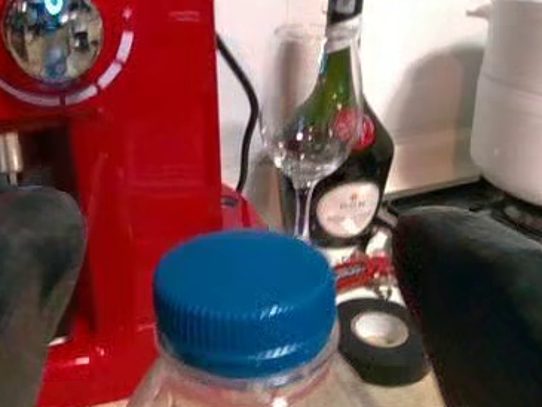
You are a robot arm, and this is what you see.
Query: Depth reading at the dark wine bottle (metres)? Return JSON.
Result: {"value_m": 0.491}
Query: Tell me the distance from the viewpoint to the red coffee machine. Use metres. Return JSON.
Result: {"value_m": 0.276}
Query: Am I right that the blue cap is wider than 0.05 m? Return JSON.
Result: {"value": false}
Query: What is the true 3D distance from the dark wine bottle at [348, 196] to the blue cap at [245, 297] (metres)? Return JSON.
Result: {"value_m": 0.414}
